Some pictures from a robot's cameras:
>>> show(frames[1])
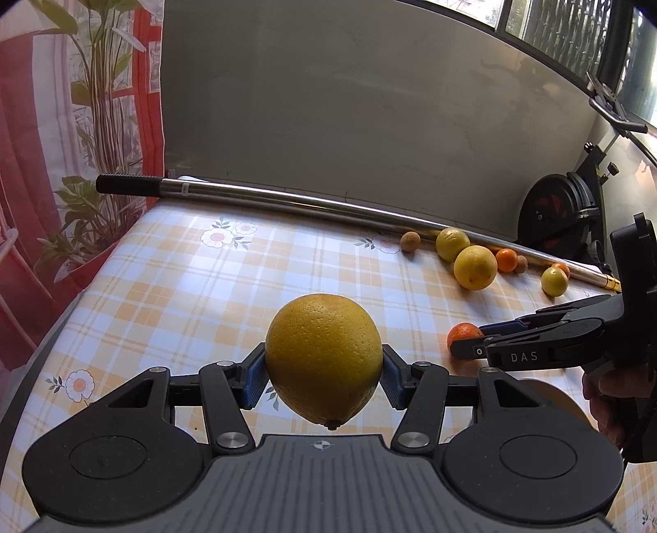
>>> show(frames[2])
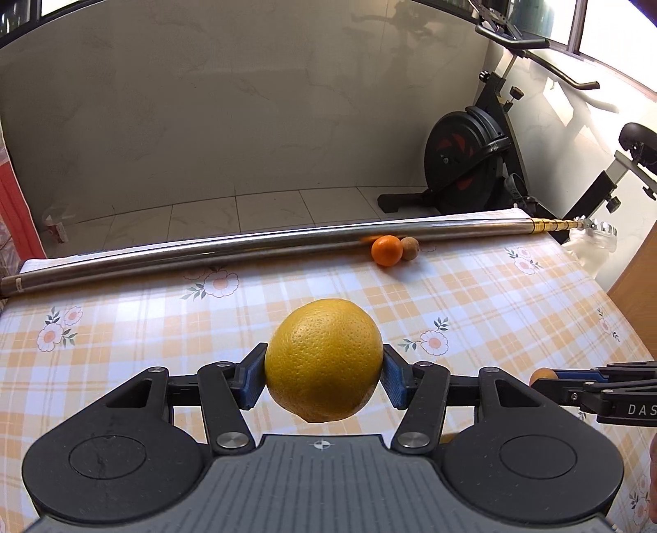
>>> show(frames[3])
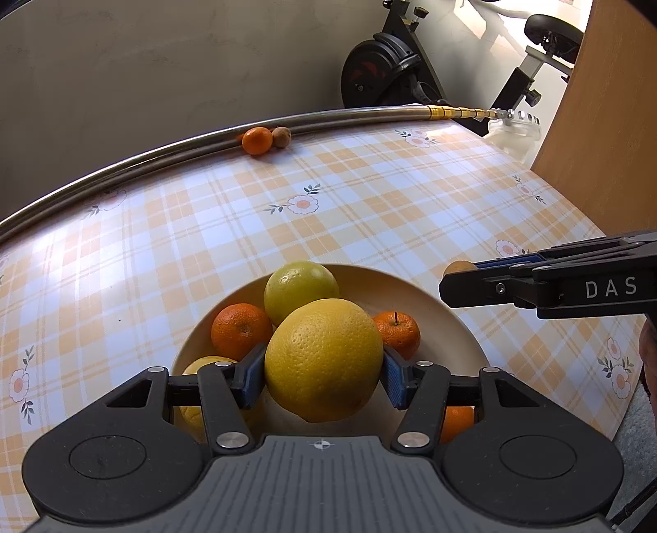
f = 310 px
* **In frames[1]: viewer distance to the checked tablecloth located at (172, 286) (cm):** 28
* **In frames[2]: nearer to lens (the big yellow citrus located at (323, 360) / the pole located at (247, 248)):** big yellow citrus
